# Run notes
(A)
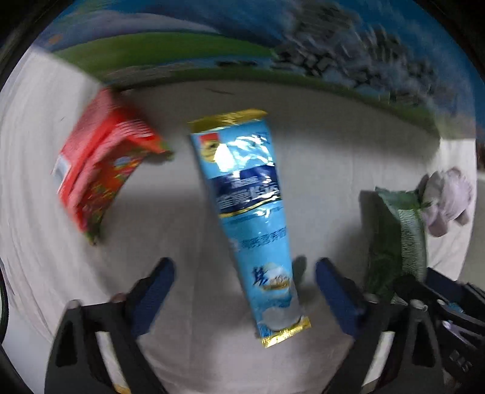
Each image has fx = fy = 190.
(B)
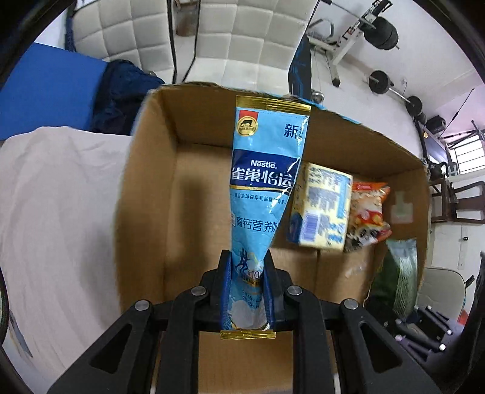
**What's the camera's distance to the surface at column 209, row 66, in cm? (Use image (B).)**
61.5 cm

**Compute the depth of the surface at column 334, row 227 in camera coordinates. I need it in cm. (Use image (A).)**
17.2 cm

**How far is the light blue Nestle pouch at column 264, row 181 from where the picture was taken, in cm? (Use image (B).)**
9.0 cm

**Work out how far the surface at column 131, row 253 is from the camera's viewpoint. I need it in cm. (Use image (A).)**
16.4 cm

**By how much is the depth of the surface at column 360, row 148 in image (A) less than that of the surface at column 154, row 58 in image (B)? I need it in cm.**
36.1 cm

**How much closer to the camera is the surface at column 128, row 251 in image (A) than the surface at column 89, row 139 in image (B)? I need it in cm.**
6.8 cm

